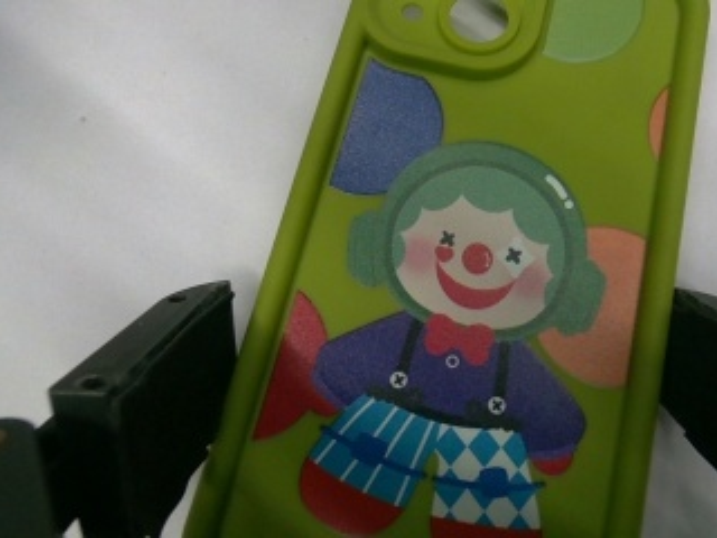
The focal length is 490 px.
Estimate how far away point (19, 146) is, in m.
0.11
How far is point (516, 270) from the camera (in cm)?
9.2
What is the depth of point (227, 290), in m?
0.08
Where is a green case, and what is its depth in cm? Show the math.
Pixel: (440, 409)
Endpoints: (277, 246), (670, 297)
Size in pixels = sqrt((670 - 277)**2 + (297 - 246)**2) = 396 px
Physical size ~ 7.2 cm
Depth = focal length * physical size / size in pixels = 490 * 7.2 / 396 = 8.9 cm
